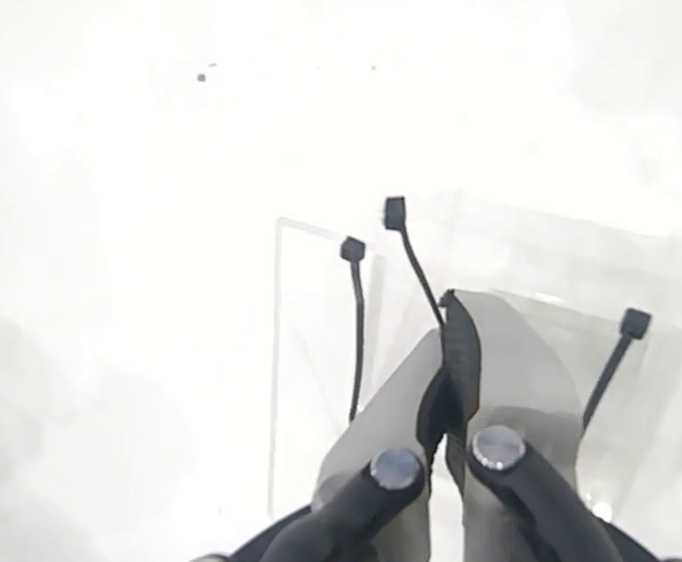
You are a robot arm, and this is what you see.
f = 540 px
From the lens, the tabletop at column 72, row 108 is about 21.6 centimeters away.
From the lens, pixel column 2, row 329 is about 29.3 centimeters away.
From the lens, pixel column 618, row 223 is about 11.8 centimeters away.
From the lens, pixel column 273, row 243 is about 18.2 centimeters away.
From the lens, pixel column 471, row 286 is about 14.4 centimeters away.
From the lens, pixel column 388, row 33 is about 14.0 centimeters away.
